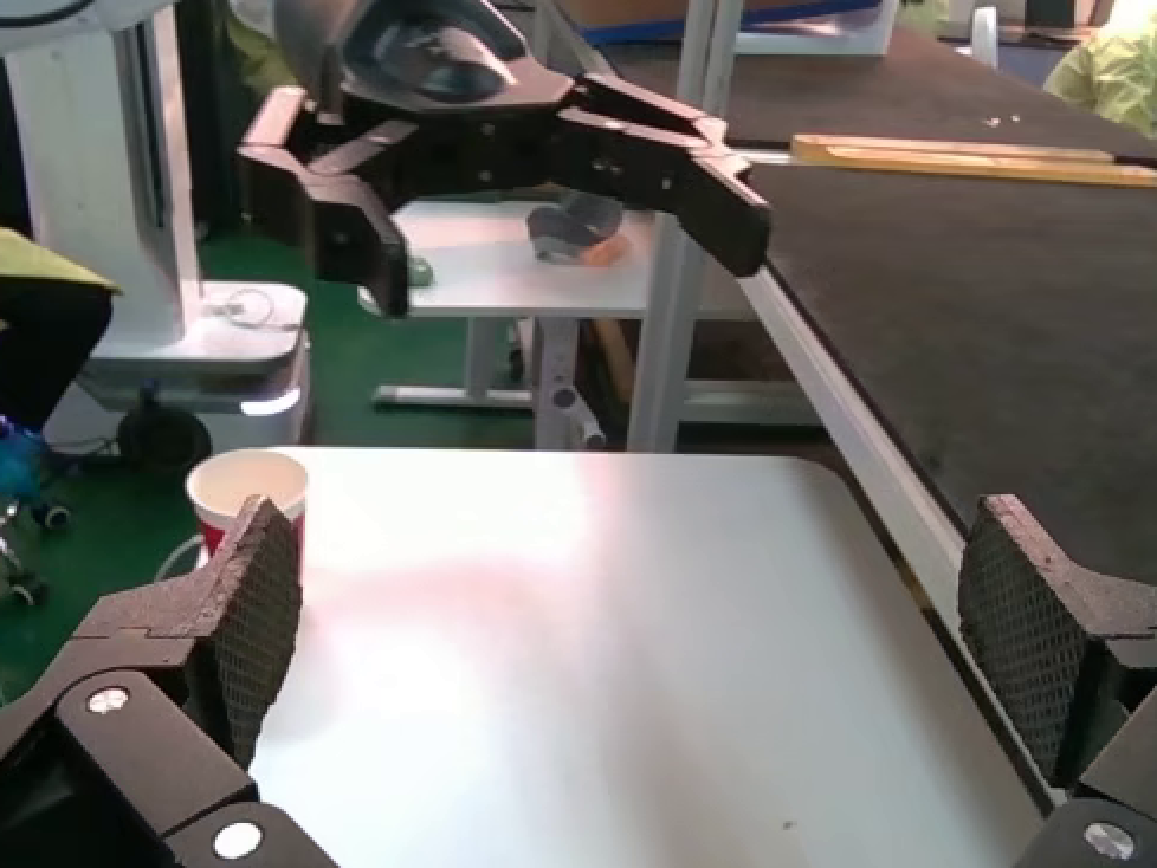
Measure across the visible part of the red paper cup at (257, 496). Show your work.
Actual size: about 7.5 cm
Endpoints: (192, 502), (302, 493)
Size in the image = sqrt((302 - 192)^2 + (502 - 493)^2) = 110 px
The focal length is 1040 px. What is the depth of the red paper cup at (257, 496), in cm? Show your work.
Depth = focal length * actual size / size in the image = 1040 * 7.5 / 110 = 70.9 cm
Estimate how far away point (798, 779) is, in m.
0.620
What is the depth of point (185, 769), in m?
0.089
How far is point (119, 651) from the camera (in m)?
0.108
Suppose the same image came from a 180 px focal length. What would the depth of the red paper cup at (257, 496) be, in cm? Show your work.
Depth = focal length * actual size / size in the image = 180 * 7.5 / 110 = 12.3 cm
